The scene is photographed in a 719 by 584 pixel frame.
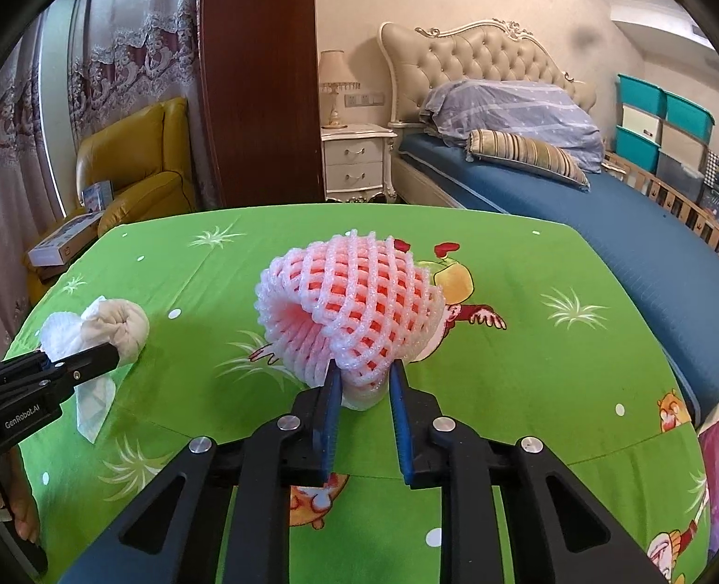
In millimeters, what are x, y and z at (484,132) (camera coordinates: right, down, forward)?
(537, -695, 1026)

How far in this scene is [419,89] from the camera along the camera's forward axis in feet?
4.676

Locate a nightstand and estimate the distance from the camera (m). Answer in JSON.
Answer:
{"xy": [358, 159], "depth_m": 1.443}

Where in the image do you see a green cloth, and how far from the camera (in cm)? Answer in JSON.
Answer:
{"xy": [526, 364], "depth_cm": 16.1}

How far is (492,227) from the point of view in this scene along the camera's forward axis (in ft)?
0.998

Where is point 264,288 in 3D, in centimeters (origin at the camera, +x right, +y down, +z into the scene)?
(-4.7, -0.2, 13.7)

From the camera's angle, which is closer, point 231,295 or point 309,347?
point 309,347

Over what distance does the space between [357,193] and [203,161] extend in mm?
947

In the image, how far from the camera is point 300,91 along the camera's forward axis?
1.749 ft

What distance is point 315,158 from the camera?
2.119ft

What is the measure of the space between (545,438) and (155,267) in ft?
1.257

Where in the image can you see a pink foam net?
[353,308]

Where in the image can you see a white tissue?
(92,331)

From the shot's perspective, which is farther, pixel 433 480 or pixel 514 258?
pixel 514 258

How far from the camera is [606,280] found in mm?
226

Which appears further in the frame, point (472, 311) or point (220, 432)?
point (472, 311)

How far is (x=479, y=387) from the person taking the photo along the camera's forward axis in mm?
152

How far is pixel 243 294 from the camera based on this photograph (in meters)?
0.224

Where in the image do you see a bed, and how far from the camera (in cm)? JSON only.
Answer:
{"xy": [549, 187], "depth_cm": 84.7}

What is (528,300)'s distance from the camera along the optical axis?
208 mm

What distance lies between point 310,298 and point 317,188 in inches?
25.07

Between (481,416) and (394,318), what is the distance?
78 millimetres

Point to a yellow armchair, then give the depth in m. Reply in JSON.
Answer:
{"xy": [138, 168], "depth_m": 1.076}
